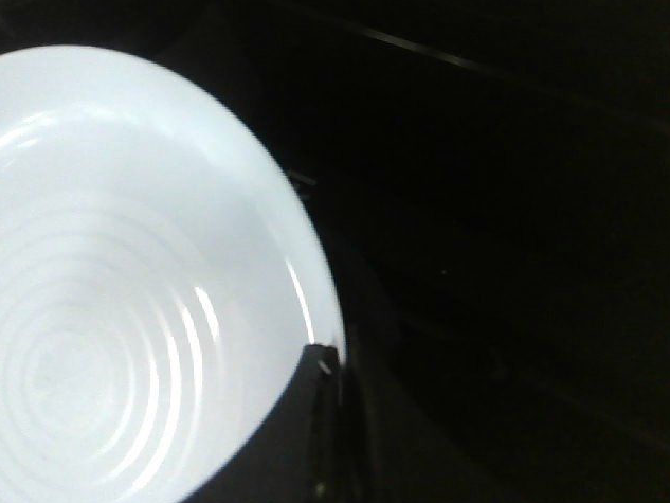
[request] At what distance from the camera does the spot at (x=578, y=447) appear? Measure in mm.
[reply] 164 millimeters
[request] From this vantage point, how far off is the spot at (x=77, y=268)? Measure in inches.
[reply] 5.7 inches
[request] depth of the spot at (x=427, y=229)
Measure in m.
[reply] 0.185 meters
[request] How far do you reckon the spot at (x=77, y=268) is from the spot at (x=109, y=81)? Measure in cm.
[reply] 5.1 centimeters
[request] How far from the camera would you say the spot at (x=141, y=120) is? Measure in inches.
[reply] 5.4 inches
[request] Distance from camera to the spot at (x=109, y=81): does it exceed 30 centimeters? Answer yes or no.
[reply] no
